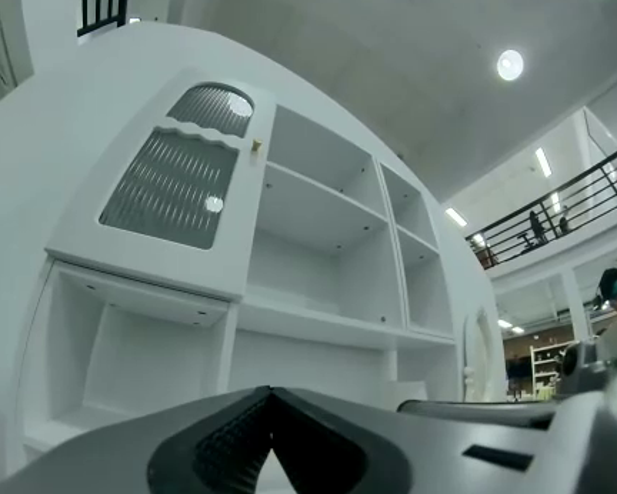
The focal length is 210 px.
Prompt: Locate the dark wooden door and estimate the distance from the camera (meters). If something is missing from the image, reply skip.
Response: skip

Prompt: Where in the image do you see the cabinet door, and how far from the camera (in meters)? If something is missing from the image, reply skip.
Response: (179, 176), 0.333 meters

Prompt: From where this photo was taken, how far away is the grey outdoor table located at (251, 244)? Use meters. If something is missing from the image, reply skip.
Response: skip

